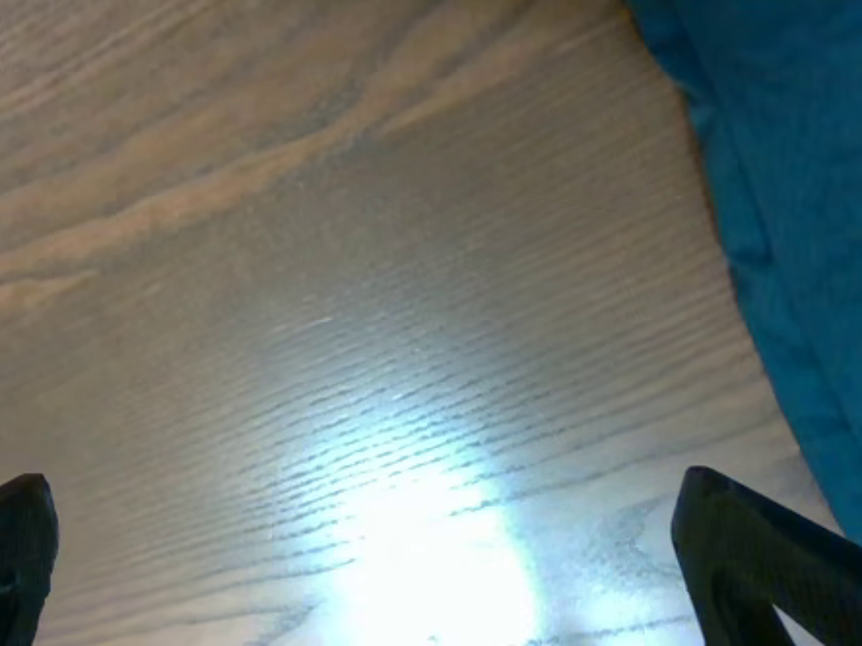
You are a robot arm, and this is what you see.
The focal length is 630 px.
Question: How much lateral travel brings the tool tip in line with the blue cloth at (816, 43) in mm?
Answer: right by 156 mm

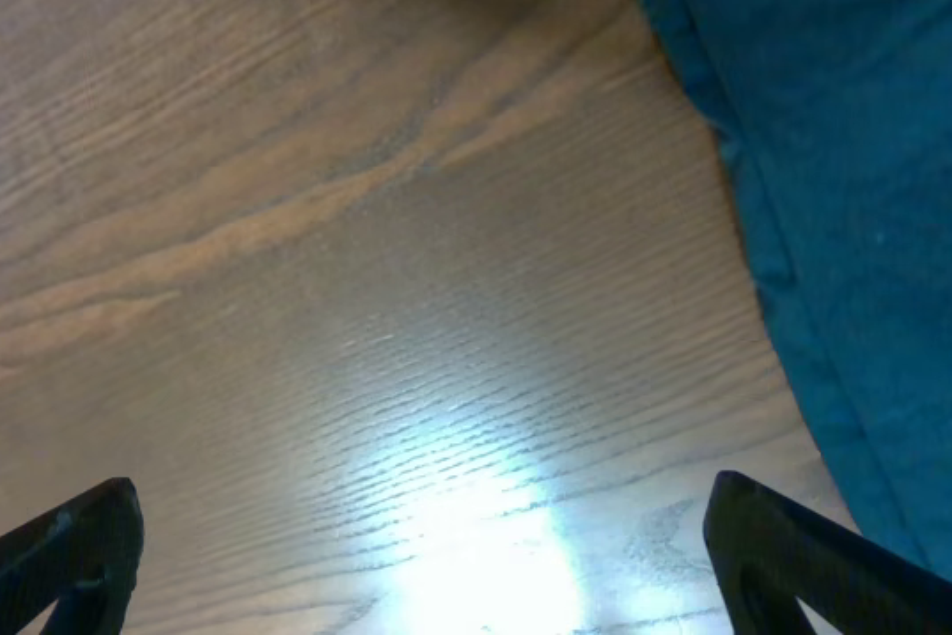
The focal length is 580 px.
Question: How much lateral travel brings the tool tip in line with the blue cloth at (835, 82) in mm?
Answer: right by 156 mm

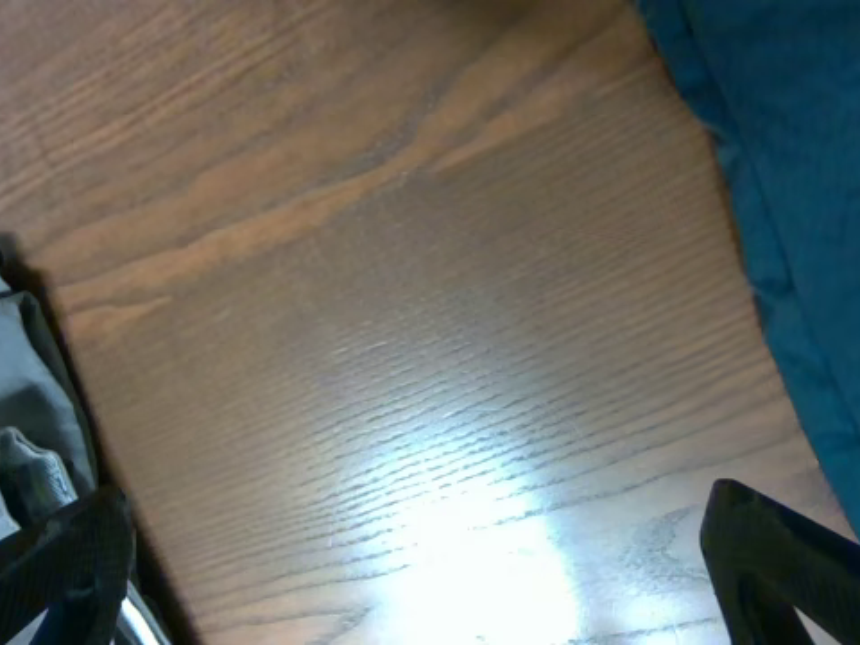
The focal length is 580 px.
Question: How much lateral travel brings the tool tip in line with the blue cloth at (834, 88) in mm?
Answer: right by 155 mm

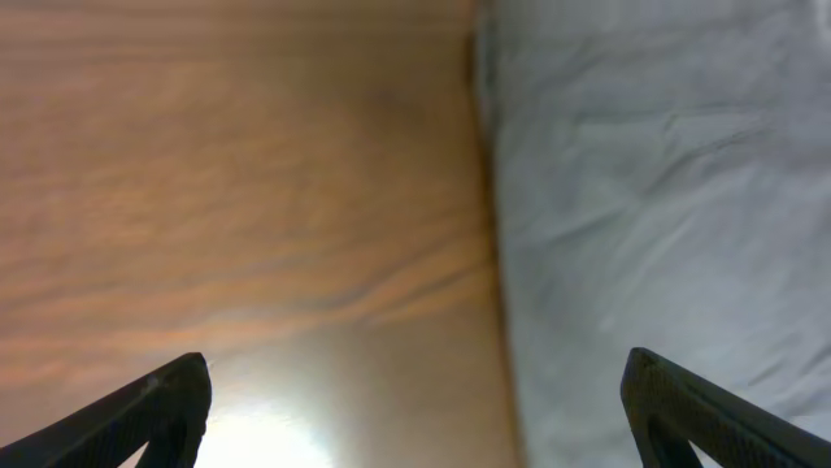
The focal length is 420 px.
Question: How much lateral travel brings the tool tip in line with the grey cloth at (656, 98) in mm?
Answer: right by 160 mm

